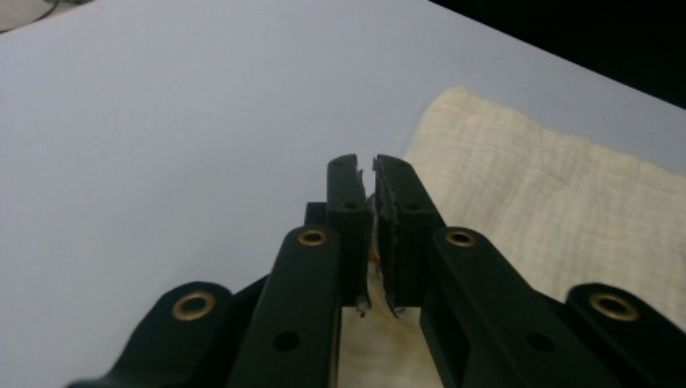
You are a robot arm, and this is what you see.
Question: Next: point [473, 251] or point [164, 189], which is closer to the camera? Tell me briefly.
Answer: Point [473, 251] is closest.

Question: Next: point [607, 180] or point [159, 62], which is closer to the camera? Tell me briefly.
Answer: Point [607, 180] is closest.

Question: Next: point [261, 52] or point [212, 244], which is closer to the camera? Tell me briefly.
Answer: Point [212, 244] is closest.

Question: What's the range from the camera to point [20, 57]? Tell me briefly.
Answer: Point [20, 57] sits about 9.0 inches away.

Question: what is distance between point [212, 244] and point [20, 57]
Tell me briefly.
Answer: They're about 7.8 inches apart.

